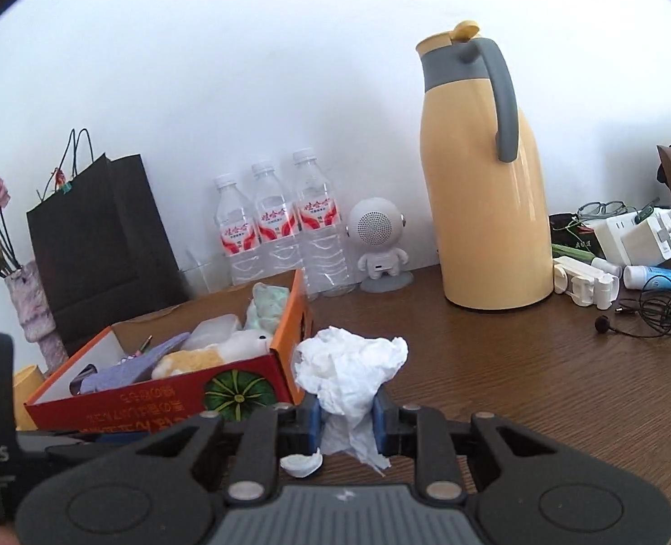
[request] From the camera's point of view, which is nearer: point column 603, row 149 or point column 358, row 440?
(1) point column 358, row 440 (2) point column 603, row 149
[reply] (1) point column 358, row 440
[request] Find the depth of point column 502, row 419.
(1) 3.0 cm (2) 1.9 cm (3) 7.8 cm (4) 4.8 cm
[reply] (3) 7.8 cm
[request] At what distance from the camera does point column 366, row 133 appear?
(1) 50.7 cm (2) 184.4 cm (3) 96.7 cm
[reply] (1) 50.7 cm
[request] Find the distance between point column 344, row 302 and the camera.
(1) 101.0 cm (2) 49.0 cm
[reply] (2) 49.0 cm
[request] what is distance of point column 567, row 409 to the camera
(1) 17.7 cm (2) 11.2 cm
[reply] (1) 17.7 cm
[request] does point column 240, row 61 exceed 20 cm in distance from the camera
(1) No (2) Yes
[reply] (2) Yes
